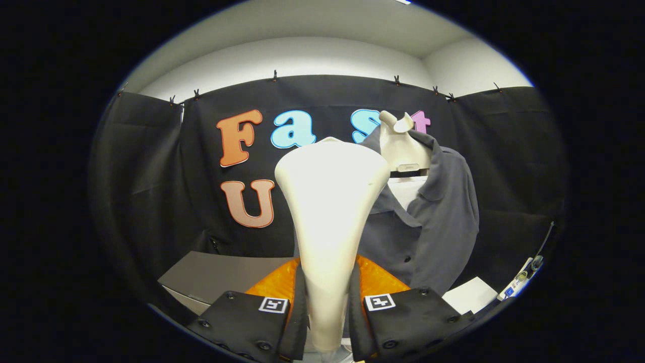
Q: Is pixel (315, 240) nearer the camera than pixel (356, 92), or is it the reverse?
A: Pixel (315, 240)
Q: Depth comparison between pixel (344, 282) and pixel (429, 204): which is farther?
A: Pixel (429, 204)
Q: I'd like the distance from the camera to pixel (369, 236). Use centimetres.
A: 26.3 centimetres
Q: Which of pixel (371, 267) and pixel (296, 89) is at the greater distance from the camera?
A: Pixel (296, 89)
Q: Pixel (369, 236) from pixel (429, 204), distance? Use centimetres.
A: 14.1 centimetres
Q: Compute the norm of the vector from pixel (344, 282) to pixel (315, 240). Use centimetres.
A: 4.7 centimetres
